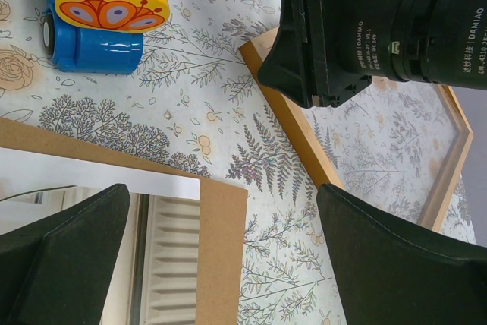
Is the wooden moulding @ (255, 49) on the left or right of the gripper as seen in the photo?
right
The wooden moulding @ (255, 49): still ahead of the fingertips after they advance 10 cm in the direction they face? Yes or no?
Yes
